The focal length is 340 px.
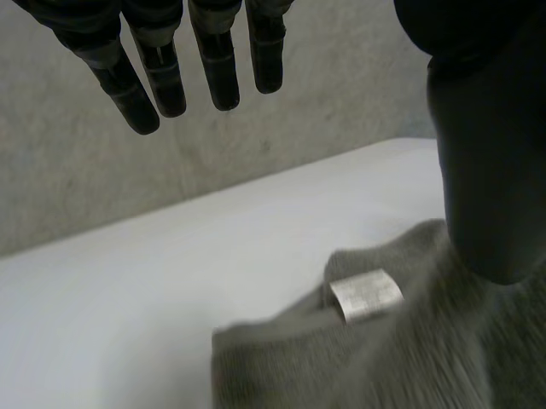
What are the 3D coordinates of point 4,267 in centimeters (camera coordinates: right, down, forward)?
(-44.6, 10.1, 55.0)

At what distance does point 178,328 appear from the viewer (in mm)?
320

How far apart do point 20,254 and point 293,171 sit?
22.88 inches

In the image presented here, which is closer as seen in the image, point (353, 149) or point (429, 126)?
point (353, 149)

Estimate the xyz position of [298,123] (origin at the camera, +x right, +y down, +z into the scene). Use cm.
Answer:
(6.1, -20.9, 83.7)

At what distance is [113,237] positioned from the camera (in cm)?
59.9

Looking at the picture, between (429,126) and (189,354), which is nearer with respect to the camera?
(189,354)

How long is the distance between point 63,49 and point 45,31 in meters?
0.034

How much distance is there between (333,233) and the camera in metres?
0.451

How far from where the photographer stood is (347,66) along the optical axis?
87.0cm

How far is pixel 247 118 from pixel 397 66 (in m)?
0.494

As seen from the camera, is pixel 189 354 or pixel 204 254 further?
pixel 204 254

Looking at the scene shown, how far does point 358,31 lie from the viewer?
862 millimetres

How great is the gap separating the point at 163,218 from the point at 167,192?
8.7 cm

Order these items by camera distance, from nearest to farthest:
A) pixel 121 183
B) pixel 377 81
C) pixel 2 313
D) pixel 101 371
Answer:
pixel 101 371 < pixel 2 313 < pixel 121 183 < pixel 377 81

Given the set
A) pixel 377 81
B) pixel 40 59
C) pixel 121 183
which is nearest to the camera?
pixel 40 59

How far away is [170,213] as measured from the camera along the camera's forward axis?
67.4 cm

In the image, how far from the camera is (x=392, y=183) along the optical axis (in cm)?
59.6

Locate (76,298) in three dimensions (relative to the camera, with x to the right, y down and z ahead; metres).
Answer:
(-0.244, 0.113, 0.410)

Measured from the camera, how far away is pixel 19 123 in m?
0.569

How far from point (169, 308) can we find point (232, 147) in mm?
481

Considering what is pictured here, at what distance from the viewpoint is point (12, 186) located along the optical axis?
1.915 ft

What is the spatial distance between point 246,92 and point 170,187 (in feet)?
0.888
